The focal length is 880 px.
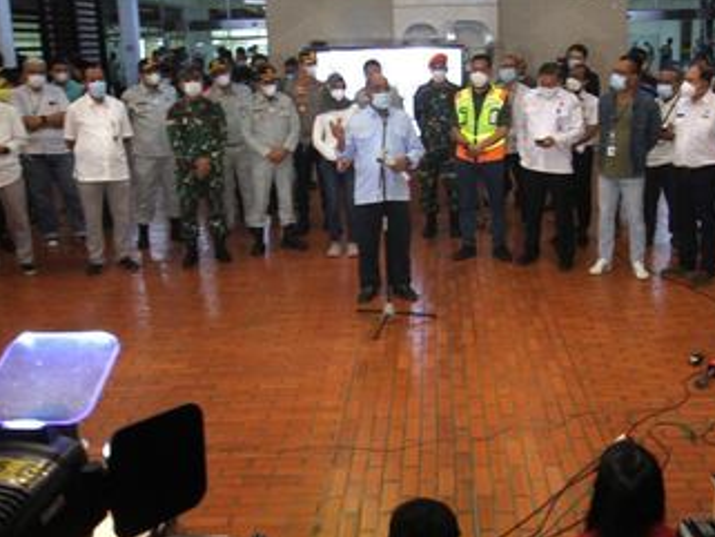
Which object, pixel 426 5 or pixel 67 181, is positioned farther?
pixel 426 5

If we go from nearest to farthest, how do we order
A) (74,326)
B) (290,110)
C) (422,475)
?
(422,475) → (74,326) → (290,110)

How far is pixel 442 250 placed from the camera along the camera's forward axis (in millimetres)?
8452

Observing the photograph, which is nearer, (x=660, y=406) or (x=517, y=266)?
(x=660, y=406)

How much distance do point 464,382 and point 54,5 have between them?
1597 centimetres

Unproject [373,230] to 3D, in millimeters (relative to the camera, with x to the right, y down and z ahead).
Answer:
(136, -301, 6899)

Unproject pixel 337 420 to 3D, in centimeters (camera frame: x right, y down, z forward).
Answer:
(-10, 84, 496)

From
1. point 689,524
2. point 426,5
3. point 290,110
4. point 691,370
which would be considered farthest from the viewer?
point 426,5

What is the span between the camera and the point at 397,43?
11.6 metres

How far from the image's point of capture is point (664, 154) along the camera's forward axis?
7.50 meters

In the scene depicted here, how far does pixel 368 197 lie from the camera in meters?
6.84

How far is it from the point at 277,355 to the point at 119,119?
324 centimetres

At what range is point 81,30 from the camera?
2006 cm

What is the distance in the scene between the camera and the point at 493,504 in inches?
159

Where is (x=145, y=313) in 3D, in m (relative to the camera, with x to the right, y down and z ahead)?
(-1.61, 0.34, 6.95)

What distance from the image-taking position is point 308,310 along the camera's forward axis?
22.6ft

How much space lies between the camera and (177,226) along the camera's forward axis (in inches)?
375

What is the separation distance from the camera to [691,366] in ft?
17.6

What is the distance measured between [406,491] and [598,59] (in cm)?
893

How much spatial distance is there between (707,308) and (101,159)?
525 centimetres

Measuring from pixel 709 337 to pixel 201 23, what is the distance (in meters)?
24.2

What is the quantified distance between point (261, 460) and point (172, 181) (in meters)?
5.21

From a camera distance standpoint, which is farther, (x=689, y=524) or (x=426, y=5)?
(x=426, y=5)
